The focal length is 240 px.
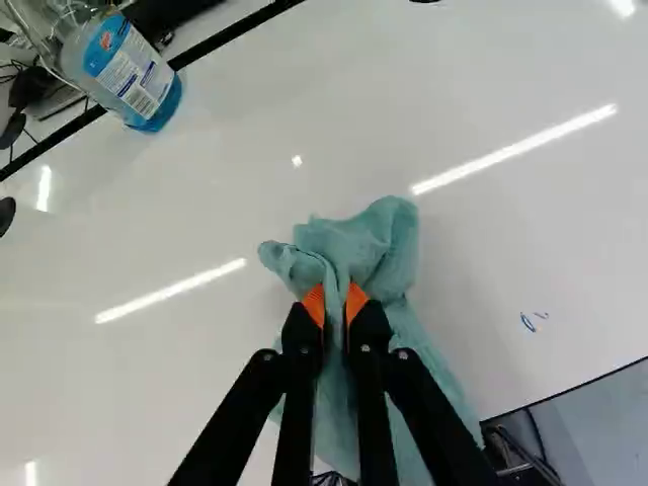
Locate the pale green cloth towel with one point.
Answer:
(390, 244)

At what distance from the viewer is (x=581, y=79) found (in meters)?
0.253

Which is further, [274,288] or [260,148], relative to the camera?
[260,148]

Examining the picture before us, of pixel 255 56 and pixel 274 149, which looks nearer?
pixel 274 149

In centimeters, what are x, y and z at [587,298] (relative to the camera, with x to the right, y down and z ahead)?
(21.7, 4.0, 20.1)

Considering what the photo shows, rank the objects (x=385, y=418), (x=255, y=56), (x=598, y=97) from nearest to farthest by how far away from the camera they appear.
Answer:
(x=385, y=418), (x=598, y=97), (x=255, y=56)

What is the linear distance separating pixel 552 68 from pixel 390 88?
180 millimetres

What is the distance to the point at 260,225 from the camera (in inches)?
11.32

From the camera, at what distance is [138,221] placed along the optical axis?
12.84 inches

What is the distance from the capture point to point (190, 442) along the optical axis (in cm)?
23.4

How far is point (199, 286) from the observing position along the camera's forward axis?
0.281m

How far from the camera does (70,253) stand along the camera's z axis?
333mm

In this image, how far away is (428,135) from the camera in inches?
10.80

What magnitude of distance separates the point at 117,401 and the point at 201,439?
10.71 inches

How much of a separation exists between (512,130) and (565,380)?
0.795ft

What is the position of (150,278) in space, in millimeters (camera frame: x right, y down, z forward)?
(-226, 34, 296)

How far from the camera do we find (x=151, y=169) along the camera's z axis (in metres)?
0.349

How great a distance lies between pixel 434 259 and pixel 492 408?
132 millimetres
